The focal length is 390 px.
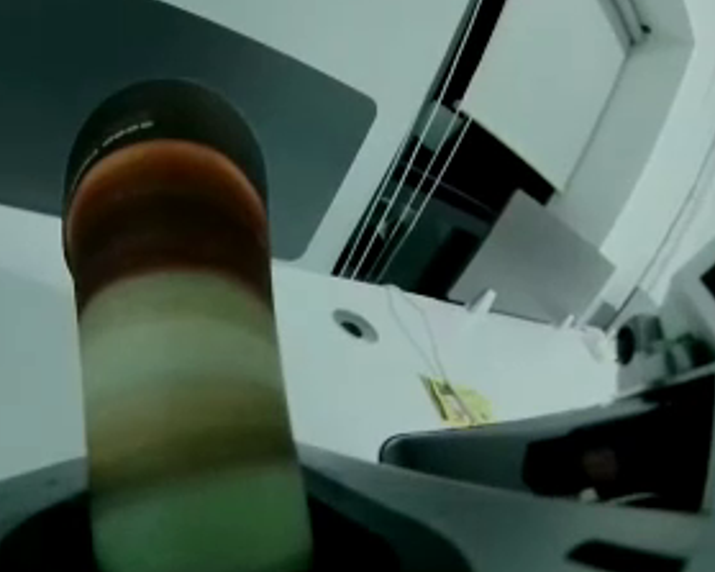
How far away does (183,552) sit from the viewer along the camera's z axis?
0.06 m

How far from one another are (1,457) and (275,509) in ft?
0.62

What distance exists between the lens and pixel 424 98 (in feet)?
2.38

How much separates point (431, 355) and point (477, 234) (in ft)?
2.78

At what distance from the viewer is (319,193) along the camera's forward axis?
0.48m

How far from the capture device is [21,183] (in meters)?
0.28

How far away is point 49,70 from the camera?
233 millimetres

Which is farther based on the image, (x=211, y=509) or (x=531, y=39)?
(x=531, y=39)

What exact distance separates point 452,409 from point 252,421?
429 mm

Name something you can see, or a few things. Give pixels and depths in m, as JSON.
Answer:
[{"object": "dark divider panel", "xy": [1, 85], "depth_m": 0.213}]

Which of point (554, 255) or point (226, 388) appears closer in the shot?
point (226, 388)

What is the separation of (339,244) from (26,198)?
24.04 inches

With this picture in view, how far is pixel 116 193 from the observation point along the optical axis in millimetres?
80

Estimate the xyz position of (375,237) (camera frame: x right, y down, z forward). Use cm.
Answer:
(4.5, -11.6, 95.2)

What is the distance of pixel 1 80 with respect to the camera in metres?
0.21

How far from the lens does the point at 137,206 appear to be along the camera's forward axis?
0.08 meters

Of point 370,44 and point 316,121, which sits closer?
point 316,121

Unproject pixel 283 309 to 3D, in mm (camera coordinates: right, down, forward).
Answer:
(-85, 28, 448)
